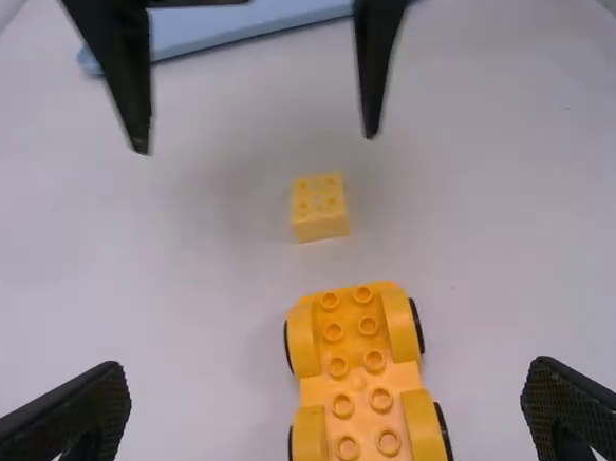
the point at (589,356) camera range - 0.175m
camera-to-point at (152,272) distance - 0.261m
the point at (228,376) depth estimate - 0.208m
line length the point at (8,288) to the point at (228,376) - 0.178m
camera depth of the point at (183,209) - 0.290m
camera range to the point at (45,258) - 0.289m
